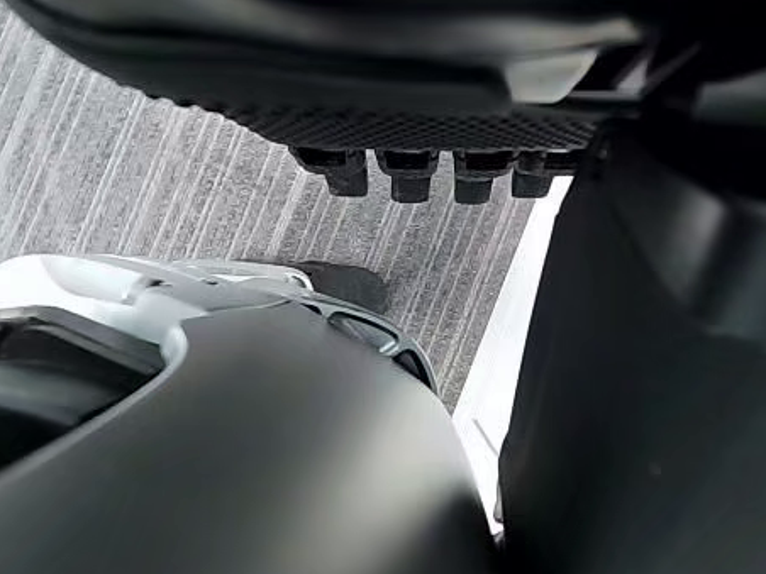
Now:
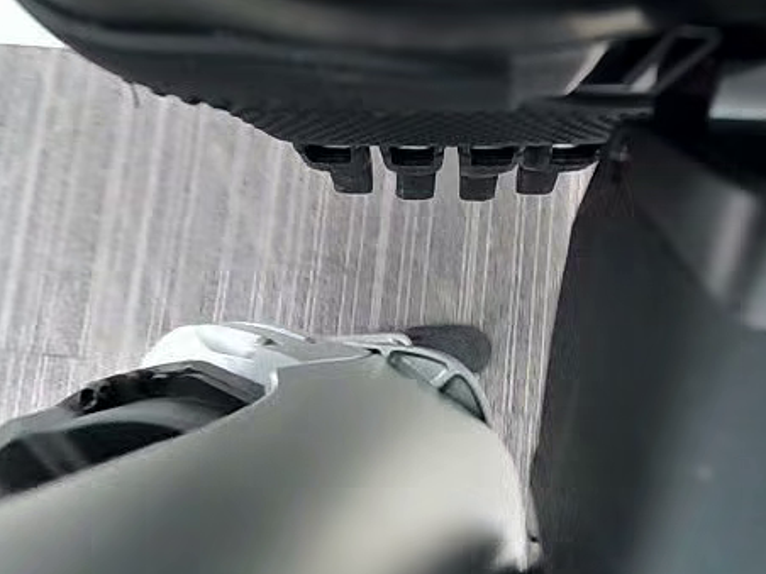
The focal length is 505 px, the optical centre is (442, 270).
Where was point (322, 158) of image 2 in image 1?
on the gripper
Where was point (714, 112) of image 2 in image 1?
moved
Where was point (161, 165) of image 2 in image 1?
hidden
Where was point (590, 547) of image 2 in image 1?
on the gripper
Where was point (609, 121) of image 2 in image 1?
on the gripper
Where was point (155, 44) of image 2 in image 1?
on the gripper
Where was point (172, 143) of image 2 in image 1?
out of view
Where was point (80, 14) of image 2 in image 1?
on the gripper
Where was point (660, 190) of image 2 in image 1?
on the gripper
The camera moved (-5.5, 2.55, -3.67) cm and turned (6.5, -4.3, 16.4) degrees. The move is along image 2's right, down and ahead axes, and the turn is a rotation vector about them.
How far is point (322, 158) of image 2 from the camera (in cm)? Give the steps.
Same point in image 1: it moves with the camera, so can't triangulate
Depth ≈ 11.1 cm
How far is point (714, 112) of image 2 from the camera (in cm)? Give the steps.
Same point in image 1: it moved, so can't triangulate
Depth ≈ 4.9 cm
